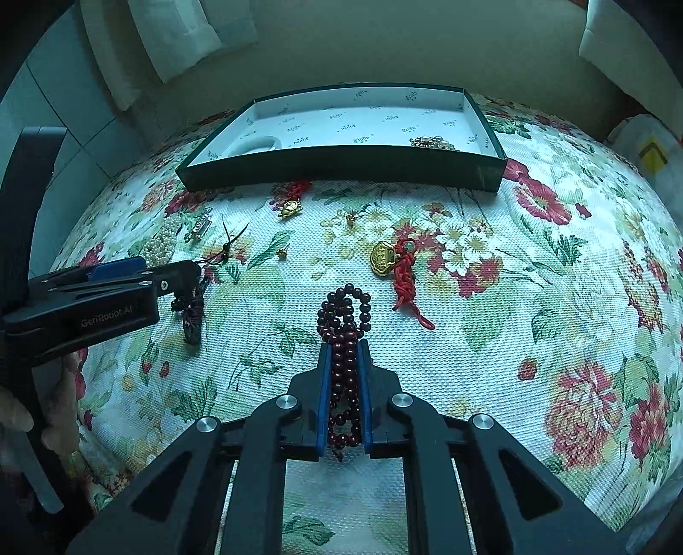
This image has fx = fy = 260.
Of pixel (484, 233) and pixel (471, 82), the more distant from the viewpoint is pixel (471, 82).
Of pixel (397, 108) and pixel (389, 139), the more distant from the viewpoint is pixel (397, 108).
Of pixel (412, 125) and pixel (345, 281), the more distant from the viewpoint is pixel (412, 125).
The 3D distance between pixel (345, 281) and pixel (484, 233) comes to 4.1 inches.
Taking depth into account, pixel (223, 130) and pixel (389, 139) are 9.0 inches apart.
The estimated depth of pixel (223, 130) from the camera is 11.4 inches.
